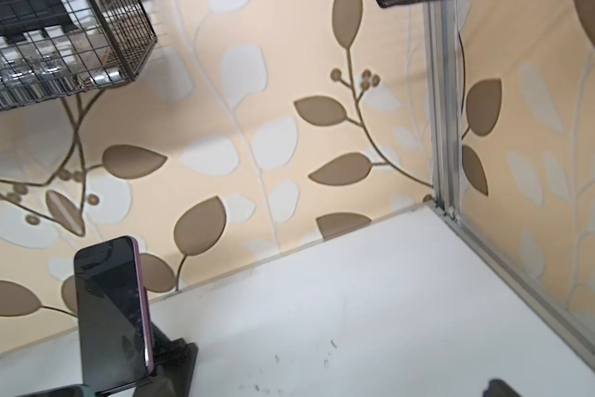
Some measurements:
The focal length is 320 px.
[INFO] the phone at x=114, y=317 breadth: 7.8 cm
